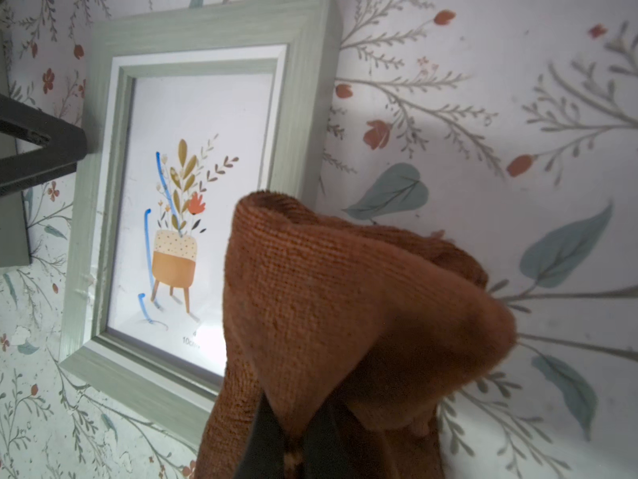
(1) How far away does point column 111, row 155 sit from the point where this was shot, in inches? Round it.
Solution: 6in
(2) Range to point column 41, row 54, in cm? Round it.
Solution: 19cm
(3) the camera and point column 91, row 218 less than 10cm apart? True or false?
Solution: False
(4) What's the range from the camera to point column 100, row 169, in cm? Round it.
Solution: 15cm
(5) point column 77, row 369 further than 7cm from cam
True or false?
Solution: True
